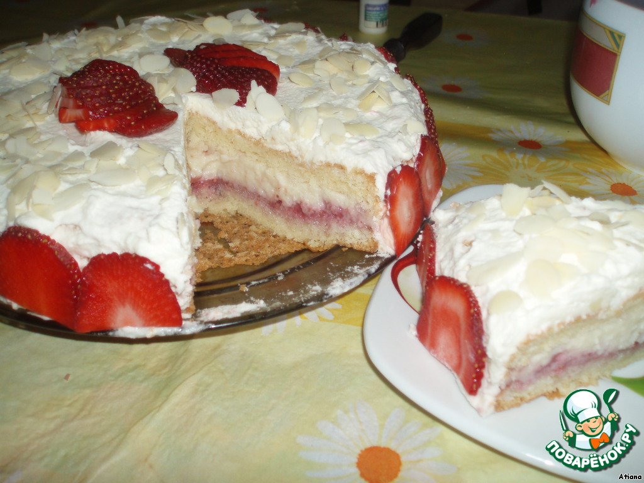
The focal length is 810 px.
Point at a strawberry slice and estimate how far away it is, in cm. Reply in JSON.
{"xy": [453, 329], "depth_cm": 27.7}
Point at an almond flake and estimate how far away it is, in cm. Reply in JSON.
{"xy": [29, 70], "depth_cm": 36.6}
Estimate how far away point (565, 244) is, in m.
0.270
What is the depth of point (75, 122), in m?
0.330
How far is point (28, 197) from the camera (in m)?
0.293
